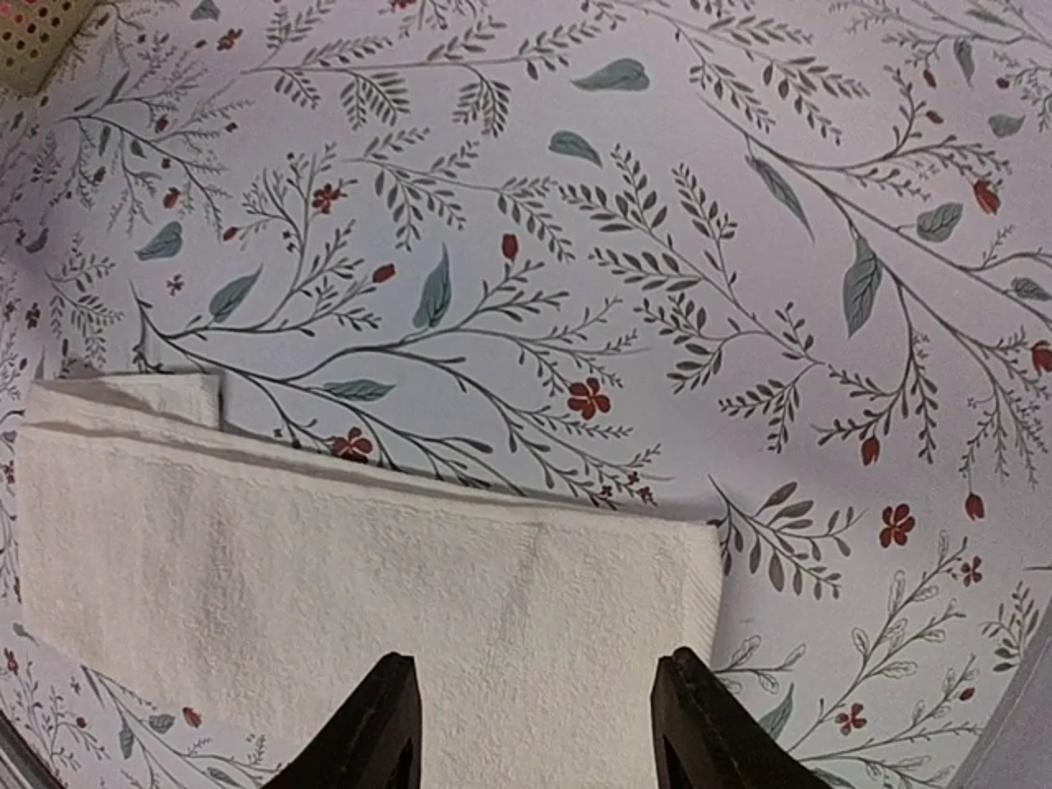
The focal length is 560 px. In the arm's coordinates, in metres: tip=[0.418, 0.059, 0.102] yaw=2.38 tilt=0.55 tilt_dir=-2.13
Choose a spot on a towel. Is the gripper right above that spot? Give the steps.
Towel: pixel (235, 576)
Where the gripper would land: (569, 567)
Gap right in the image ~ -0.140 m
Gap up in the image ~ -0.011 m
Image right, in the arm's axes = (cos(yaw), sin(yaw)) = (cos(2.38), sin(2.38)) = (-0.724, 0.690)
Image up, in the arm's axes = (-sin(yaw), cos(yaw)) = (-0.690, -0.724)
Move = gap right * image right + gap up * image up = -0.140 * (-0.724, 0.690) + (-0.011) * (-0.690, -0.724) = (0.109, -0.089) m
New position = tip + move = (0.418, 0.059) + (0.109, -0.089) = (0.527, -0.030) m
Distance to move = sqrt(0.109**2 + (-0.089)**2) = 0.141 m
Lined up (within 0.02 m)? 0.141 >= 0.02, so no
